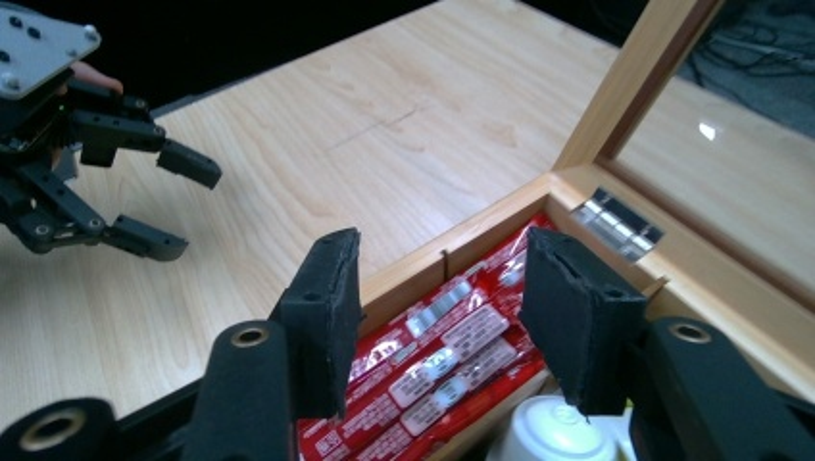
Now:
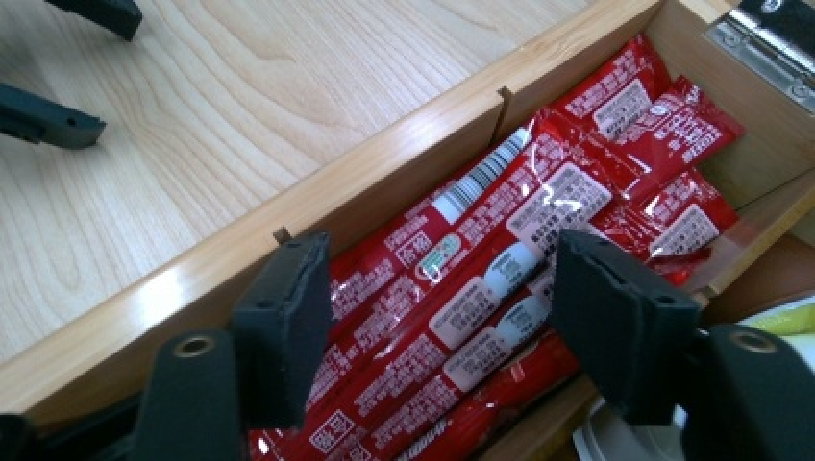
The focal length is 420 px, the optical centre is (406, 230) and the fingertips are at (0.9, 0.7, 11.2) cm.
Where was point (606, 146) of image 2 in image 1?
[509, 291]
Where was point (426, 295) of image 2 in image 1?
[391, 372]
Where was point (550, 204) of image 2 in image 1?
[468, 327]
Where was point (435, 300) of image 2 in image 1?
[394, 374]
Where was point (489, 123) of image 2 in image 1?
[438, 269]
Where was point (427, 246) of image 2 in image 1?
[400, 348]
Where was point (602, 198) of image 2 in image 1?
[501, 325]
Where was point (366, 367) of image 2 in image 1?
[352, 408]
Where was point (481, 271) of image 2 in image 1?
[422, 360]
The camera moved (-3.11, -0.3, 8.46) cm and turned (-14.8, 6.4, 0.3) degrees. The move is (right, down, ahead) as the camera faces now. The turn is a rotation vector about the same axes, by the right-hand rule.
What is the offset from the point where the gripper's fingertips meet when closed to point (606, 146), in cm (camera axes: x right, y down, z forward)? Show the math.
Match in image 1: (509, 291)
Lens distortion: small
Corrected for the turn = (509, 291) rotated by (14.8, -6.4, -0.3) degrees = (460, 181)
Disparity in x = 460 - 606 = -146 px
Pixels from centre = 460 - 406 = 54 px
Depth = (focal length × move right - pixels from centre × move ahead) / disparity = (420 × (-3.11) - 54 × 8.46) / (-146) = (-1306.2 - 456.84) / (-146) = -1763.04 / (-146) = 12.1 cm
Right of the camera = (x - centre x) × depth / focal length = (606 - 406) × 12.1 / 420 = 5.8 cm
Down from the camera = (y - centre y) × depth / focal length = (146 - 230) × 12.1 / 420 = -2.4 cm
From the fingertips = (right, down, depth) - fingertips = (5.8, -2.4, 12.1) - (0.9, 0.7, 11.2) = (4.9, -3.1, 0.9) cm
Would closing now pinch that exact spot? no
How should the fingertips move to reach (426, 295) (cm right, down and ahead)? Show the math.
Match in image 1: (391, 372)
Lens distortion: small
Corrected for the turn = (391, 372) rotated by (14.8, -6.4, -0.3) degrees = (346, 259)
Disparity in x = 346 - 426 = -80 px
Pixels from centre = 346 - 406 = -60 px
Depth = (focal length × move right - pixels from centre × move ahead) / disparity = (420 × (-3.11) - (-60) × 8.46) / (-80) = (-1306.2 - (-507.6)) / (-80) = -798.6 / (-80) = 10.0 cm
Right of the camera = (x - centre x) × depth / focal length = (426 - 406) × 10.0 / 420 = 0.5 cm
Down from the camera = (y - centre y) × depth / focal length = (295 - 230) × 10.0 / 420 = 1.5 cm
From the fingertips = (right, down, depth) - fingertips = (0.5, 1.5, 10.0) - (0.9, 0.7, 11.2) = (-0.4, 0.8, -1.2) cm
Would closing now pinch that exact spot? yes
